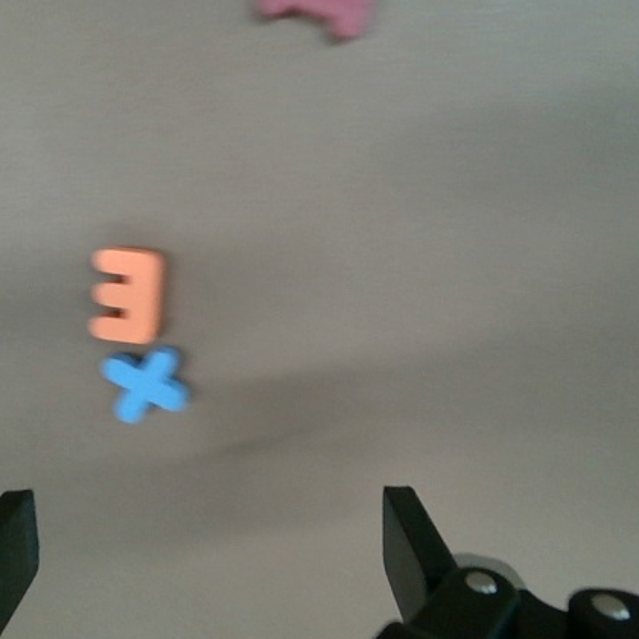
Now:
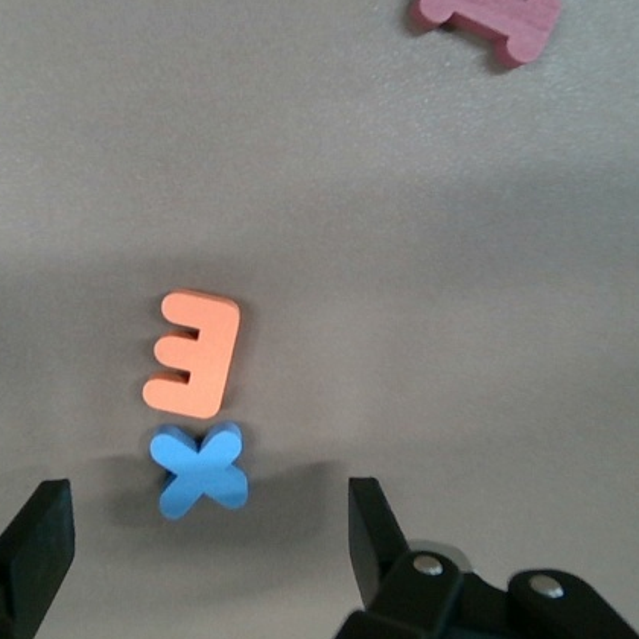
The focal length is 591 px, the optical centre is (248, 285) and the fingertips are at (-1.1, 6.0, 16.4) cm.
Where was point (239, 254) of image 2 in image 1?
[154, 215]
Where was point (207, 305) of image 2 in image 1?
[133, 256]
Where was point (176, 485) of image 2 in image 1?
[128, 397]
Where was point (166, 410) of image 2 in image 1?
[110, 339]
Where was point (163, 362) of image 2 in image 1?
[102, 304]
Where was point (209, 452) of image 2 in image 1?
[151, 370]
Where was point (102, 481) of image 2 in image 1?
[69, 399]
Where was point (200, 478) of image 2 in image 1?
[147, 391]
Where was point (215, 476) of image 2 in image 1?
[159, 389]
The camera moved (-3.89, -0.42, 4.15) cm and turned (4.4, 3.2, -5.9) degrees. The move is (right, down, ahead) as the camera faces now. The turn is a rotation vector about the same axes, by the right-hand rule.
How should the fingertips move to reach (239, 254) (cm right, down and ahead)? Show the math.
In image 1: (154, 215)
Lens distortion: small
Without the rotation = (154, 215) rotated by (-4.4, -3.2, 5.9) degrees = (126, 249)
Disparity in x = 126 − 239 = -113 px
Pixels from centre = 126 − 248 = -122 px
Depth = (focal length × move right − pixels from centre × move ahead) ÷ disparity = (591 × (-3.89) − (-122) × 4.15) ÷ (-113) = (-2298.99 − (-506.3)) ÷ (-113) = -1792.69 ÷ (-113) = 15.9 cm
Right of the camera = (x − centre x) × depth ÷ focal length = (239 − 248) × 15.9 ÷ 591 = -0.2 cm
Down from the camera = (y − centre y) × depth ÷ focal length = (254 − 285) × 15.9 ÷ 591 = -0.8 cm
Offset = (right, down, depth) − fingertips = (-0.2, -0.8, 15.9) − (-1.1, 6.0, 16.4) = (0.9, -6.8, -0.5) cm
If I closed now, would that point be between the fingertips? no
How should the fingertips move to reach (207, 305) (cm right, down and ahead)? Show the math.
In image 1: (133, 256)
Lens distortion: small
Without the rotation = (133, 256) rotated by (-4.4, -3.2, 5.9) degrees = (100, 288)
Disparity in x = 100 − 207 = -107 px
Pixels from centre = 100 − 248 = -148 px
Depth = (focal length × move right − pixels from centre × move ahead) ÷ disparity = (591 × (-3.89) − (-148) × 4.15) ÷ (-107) = (-2298.99 − (-614.2)) ÷ (-107) = -1684.79 ÷ (-107) = 15.7 cm
Right of the camera = (x − centre x) × depth ÷ focal length = (207 − 248) × 15.7 ÷ 591 = -1.1 cm
Down from the camera = (y − centre y) × depth ÷ focal length = (305 − 285) × 15.7 ÷ 591 = 0.5 cm
Offset = (right, down, depth) − fingertips = (-1.1, 0.5, 15.7) − (-1.1, 6.0, 16.4) = (0.0, -5.5, -0.7) cm
If I closed now, would that point be between the fingertips? no
